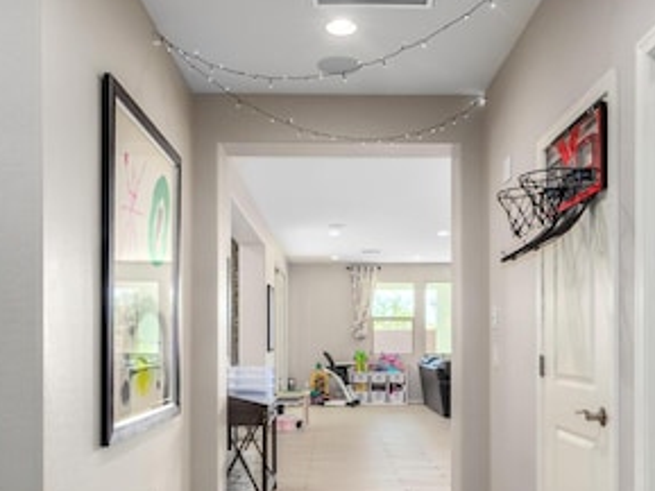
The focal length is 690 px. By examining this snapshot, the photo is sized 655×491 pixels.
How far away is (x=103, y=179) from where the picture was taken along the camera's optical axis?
2.41 metres

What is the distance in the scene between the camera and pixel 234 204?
6.83m

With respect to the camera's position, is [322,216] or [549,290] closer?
[549,290]

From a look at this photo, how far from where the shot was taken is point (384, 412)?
9.97 meters

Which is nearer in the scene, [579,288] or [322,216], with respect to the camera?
[579,288]

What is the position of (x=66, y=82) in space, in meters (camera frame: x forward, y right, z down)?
(2.13, -0.77, -0.47)

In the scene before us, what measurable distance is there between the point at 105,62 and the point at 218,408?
81.1 inches

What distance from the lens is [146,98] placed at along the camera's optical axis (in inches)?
120

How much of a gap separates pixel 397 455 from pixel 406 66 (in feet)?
12.8

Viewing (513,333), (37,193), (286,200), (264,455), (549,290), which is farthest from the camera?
(286,200)

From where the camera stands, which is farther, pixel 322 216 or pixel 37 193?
pixel 322 216

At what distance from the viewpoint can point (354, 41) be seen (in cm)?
331

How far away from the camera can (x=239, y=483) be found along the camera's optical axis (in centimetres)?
457

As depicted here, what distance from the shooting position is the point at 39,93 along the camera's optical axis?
1.93m

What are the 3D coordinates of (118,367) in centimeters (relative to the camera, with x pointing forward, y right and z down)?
(246, -74, 44)

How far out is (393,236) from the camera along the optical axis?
31.3 feet

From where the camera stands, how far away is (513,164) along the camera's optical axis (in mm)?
3313

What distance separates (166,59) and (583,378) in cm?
238

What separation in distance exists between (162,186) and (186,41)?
725mm

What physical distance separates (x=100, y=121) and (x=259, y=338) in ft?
23.4

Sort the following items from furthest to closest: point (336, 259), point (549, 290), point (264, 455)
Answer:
point (336, 259) → point (264, 455) → point (549, 290)

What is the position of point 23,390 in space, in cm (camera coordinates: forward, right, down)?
(183, -81, 39)

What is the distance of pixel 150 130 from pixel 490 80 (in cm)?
183
